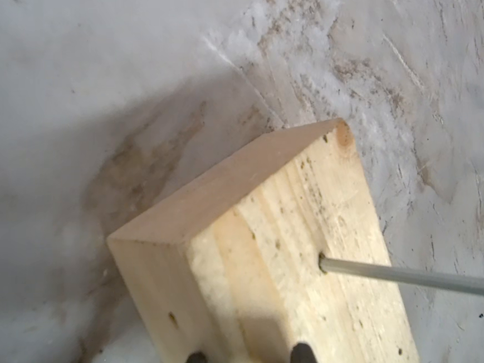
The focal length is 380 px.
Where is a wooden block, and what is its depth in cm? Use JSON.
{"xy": [230, 288], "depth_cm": 8.2}
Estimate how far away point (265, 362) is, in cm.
8.6
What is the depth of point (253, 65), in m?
0.152
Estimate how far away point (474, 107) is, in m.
0.369
